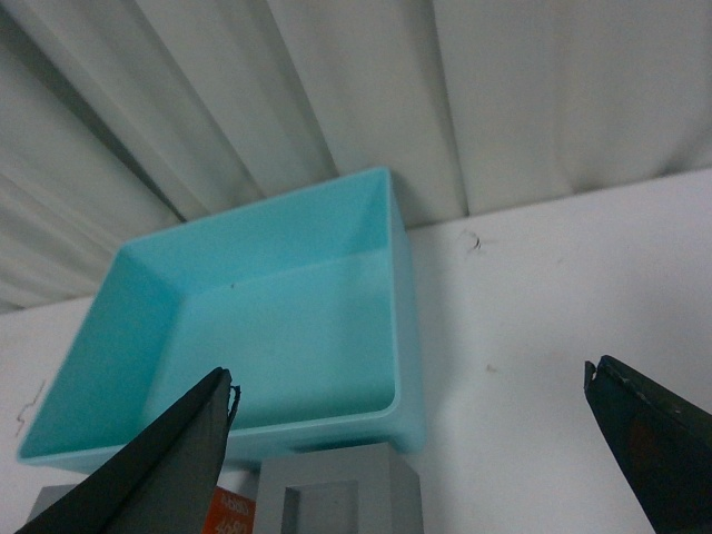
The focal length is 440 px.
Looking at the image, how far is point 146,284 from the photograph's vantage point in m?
0.506

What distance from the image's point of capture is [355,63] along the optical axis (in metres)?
0.336

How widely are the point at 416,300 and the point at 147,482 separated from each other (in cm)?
37.3

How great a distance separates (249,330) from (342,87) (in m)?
0.268

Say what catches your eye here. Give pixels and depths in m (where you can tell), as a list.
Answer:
- square-recess cube [339,494]: 0.182 m
- box [406,335]

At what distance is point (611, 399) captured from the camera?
0.301ft

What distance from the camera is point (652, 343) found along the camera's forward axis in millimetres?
335

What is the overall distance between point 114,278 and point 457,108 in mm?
382

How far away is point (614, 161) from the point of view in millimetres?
415

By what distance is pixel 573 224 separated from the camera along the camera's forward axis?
42.3 cm

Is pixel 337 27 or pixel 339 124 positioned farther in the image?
pixel 339 124

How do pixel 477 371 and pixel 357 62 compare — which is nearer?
pixel 357 62

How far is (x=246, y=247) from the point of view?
487 mm

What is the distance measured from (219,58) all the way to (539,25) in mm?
231

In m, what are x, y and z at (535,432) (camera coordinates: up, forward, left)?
(-0.118, 0.324, -0.132)

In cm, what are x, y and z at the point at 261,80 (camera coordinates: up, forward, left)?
(15.2, 34.9, 7.5)

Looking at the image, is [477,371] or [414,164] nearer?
[477,371]

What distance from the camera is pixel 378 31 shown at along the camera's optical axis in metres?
0.319
